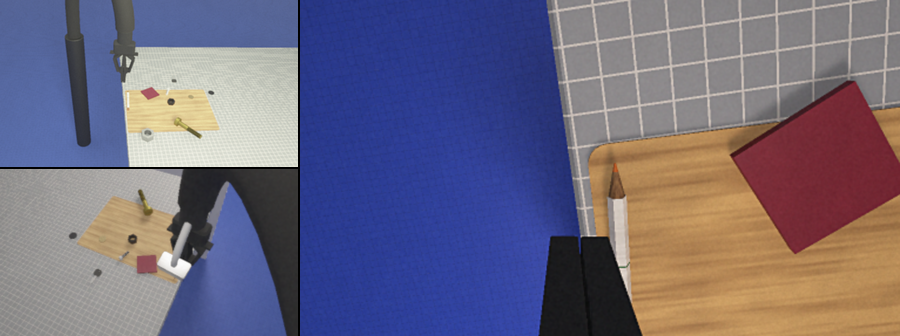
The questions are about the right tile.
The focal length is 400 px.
Viewed through the wrist-mounted camera, the tile is displaced vertically from the gripper's boresight by 1.1 cm up.
The gap between the jaw tips and the pencil is about 6.0 cm.
Taken left-right from the claw, the tile is located 10.4 cm right.
Seen from the camera, the tile lies at a depth of 16.6 cm.
